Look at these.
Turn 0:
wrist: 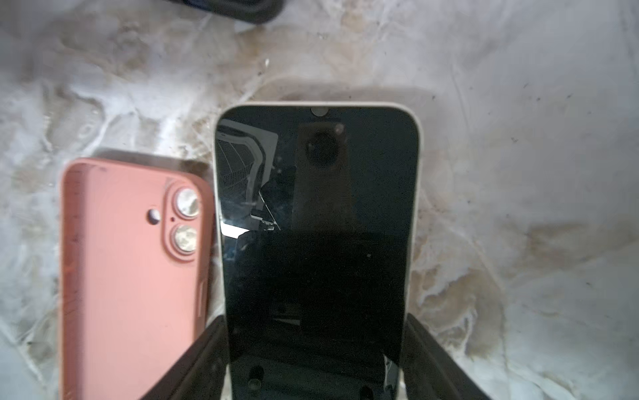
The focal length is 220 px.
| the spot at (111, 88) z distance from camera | 11.0 centimeters |
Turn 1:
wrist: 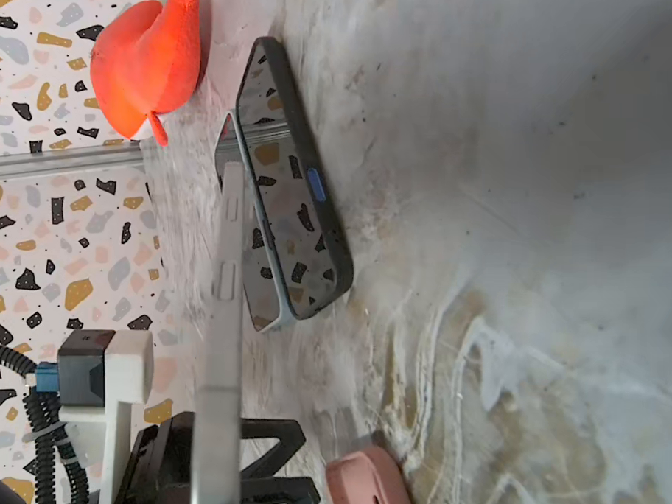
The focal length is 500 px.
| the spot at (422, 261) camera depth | 20.7 centimeters |
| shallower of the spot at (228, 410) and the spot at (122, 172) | The spot at (228, 410) |
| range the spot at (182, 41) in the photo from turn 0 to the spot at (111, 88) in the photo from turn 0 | 4.2 centimeters |
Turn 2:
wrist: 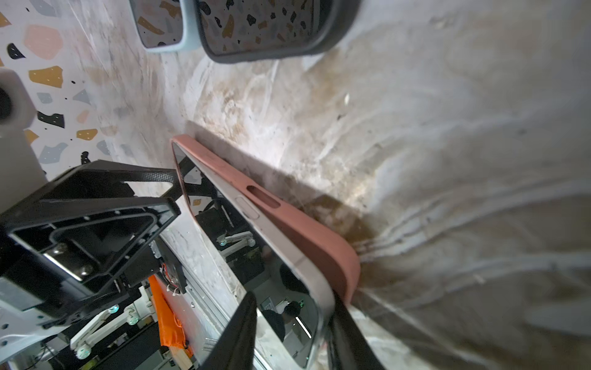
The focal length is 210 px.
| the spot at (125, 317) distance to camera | 111.8 centimeters |
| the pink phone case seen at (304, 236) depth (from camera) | 8.4 centimeters |
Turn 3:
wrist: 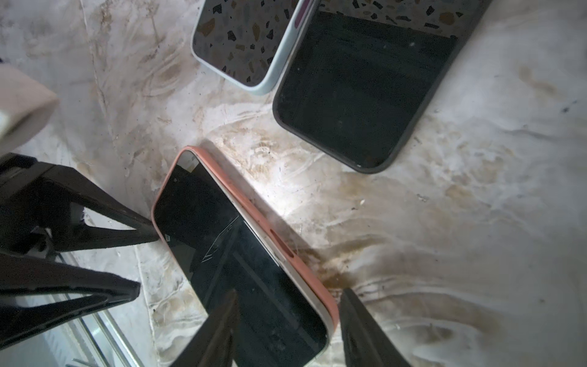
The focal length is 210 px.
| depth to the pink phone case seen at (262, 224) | 12.7 centimeters |
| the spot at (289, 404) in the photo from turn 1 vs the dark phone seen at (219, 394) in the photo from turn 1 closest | The dark phone seen at (219, 394) in the photo from turn 1 |
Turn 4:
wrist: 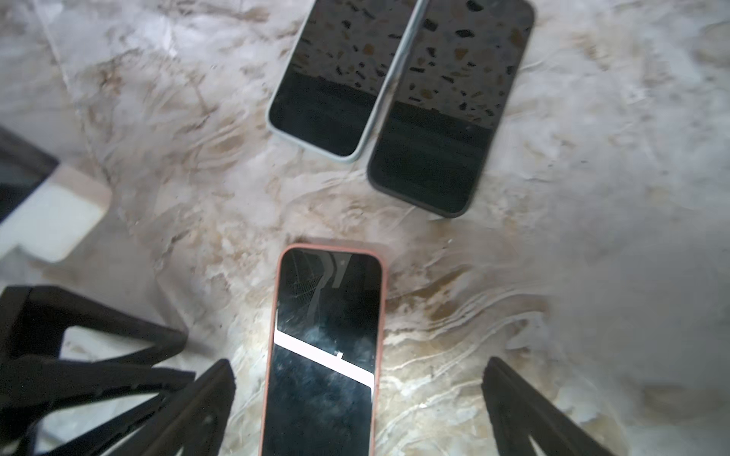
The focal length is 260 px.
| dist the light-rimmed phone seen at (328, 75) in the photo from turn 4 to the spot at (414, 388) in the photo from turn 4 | 21.1 centimeters |
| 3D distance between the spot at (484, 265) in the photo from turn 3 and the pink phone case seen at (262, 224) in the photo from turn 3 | 11.0 centimeters |
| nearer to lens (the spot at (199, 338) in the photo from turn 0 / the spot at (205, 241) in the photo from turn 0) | The spot at (199, 338) in the photo from turn 0 |
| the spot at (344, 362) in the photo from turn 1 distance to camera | 27.5 centimeters |
